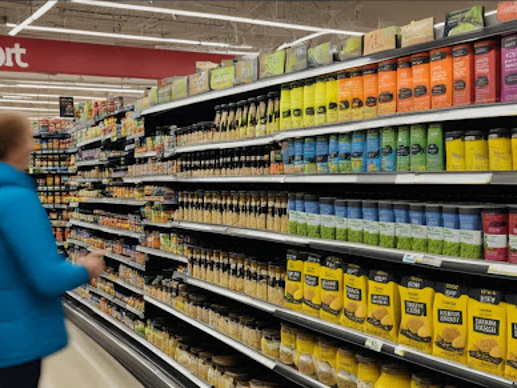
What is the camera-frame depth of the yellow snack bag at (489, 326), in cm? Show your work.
Edges: (487, 289), (486, 372)
Physical size across the line of sight ≈ 31.7 cm
Size in pixels = √((487 - 486)² + (372 - 289)²) = 83 px
Focal length ≈ 560 px
Distance from the camera = focal length · physical size / size in pixels = 560 · 31.7 / 83 = 213.9 cm
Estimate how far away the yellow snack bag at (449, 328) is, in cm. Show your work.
Edges: (450, 283), (449, 359)
Physical size across the line of sight ≈ 31.2 cm
Size in pixels = √((450 - 449)² + (359 - 283)²) = 76 px
Distance from the camera = focal length · physical size / size in pixels = 560 · 31.2 / 76 = 229.9 cm
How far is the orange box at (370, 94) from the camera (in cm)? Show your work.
Edges: (370, 64), (370, 117)
Physical size across the line of sight ≈ 24.9 cm
Size in pixels = 117 - 64 = 53 px
Distance from the camera = focal length · physical size / size in pixels = 560 · 24.9 / 53 = 263.1 cm
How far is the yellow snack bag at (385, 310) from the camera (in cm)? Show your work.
Edges: (385, 271), (382, 338)
Physical size across the line of sight ≈ 30.9 cm
Size in pixels = √((385 - 382)² + (338 - 271)²) = 67 px
Distance from the camera = focal length · physical size / size in pixels = 560 · 30.9 / 67 = 258.3 cm
